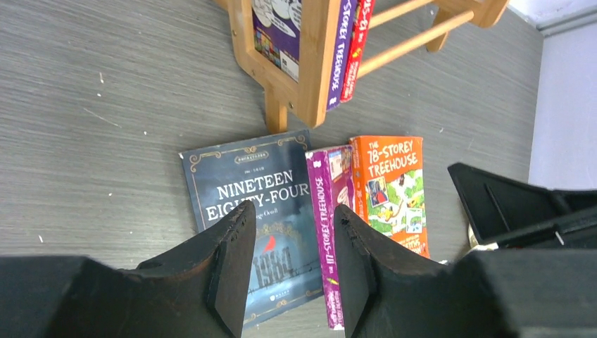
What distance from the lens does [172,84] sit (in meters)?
0.340

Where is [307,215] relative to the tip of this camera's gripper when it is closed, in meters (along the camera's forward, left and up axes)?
(0.224, -0.013, -0.037)

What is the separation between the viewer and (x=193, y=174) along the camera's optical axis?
0.317m

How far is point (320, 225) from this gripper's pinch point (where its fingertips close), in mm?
181

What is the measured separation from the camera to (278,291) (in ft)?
1.185

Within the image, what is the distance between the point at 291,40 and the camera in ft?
0.918

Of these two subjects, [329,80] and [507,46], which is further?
[507,46]

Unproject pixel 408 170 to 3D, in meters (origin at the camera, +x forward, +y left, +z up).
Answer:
(0.479, -0.174, 0.000)

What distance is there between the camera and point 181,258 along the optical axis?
0.077 metres

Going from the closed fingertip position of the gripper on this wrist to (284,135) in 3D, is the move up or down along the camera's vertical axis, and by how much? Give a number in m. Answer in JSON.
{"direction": "up", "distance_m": 0.059}

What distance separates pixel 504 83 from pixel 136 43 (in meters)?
0.707

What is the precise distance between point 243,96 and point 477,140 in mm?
493

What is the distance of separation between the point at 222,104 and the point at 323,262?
0.219 m

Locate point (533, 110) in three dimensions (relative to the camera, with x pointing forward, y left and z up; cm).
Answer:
(71.6, -55.9, 14.3)

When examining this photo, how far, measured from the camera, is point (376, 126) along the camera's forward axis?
1.590 feet

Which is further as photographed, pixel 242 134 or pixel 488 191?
pixel 242 134

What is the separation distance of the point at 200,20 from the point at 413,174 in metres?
0.374

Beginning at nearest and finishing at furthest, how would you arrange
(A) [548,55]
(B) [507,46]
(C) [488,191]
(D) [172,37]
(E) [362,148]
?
(C) [488,191]
(D) [172,37]
(E) [362,148]
(B) [507,46]
(A) [548,55]

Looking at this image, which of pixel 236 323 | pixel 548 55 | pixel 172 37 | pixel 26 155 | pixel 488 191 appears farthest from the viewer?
pixel 548 55

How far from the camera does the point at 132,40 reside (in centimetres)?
32.0

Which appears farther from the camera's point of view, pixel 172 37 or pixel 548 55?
pixel 548 55

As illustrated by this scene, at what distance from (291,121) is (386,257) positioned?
34.8 cm

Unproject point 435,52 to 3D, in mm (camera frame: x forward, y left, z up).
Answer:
(548, -249, 215)

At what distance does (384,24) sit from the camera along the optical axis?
0.487 metres

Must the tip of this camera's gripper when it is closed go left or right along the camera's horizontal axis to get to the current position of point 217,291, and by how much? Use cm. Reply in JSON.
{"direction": "left", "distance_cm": 1.8}

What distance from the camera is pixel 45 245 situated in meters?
0.290

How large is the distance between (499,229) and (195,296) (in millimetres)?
265
